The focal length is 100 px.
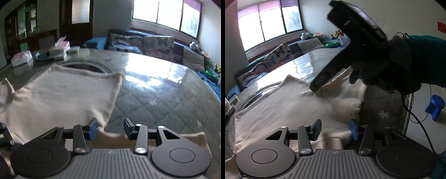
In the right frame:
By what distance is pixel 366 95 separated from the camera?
0.230 meters

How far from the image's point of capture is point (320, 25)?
7.801 ft

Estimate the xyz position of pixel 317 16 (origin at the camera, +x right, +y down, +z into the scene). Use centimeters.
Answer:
(-53.6, -230.3, 223.3)

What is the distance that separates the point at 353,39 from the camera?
0.362 feet

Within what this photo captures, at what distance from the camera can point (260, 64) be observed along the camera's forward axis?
57.57 inches

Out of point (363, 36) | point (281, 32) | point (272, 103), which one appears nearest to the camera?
point (363, 36)

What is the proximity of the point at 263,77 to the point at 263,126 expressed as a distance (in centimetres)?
44.5

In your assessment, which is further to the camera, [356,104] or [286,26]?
[286,26]

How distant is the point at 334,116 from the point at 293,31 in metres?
3.446

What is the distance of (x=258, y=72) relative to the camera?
1.435m

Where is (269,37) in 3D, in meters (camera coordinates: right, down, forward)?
(-1.859, -1.657, 2.061)

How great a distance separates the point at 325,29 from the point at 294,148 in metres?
3.008

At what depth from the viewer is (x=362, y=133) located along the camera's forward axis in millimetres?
97

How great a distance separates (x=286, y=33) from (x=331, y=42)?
4.940 feet

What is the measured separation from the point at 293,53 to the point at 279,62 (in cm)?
44.3

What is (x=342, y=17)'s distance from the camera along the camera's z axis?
95mm

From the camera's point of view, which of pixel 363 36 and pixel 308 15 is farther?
pixel 308 15

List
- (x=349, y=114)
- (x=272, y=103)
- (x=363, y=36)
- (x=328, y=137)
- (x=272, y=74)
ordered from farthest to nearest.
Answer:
(x=272, y=74)
(x=272, y=103)
(x=349, y=114)
(x=328, y=137)
(x=363, y=36)

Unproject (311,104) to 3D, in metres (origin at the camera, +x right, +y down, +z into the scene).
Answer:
(-0.055, 0.016, 0.224)

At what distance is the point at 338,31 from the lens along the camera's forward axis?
2148mm

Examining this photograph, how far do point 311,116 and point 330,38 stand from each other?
2.629m

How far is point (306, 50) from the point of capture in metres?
2.120

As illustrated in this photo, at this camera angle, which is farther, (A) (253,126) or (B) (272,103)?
(B) (272,103)
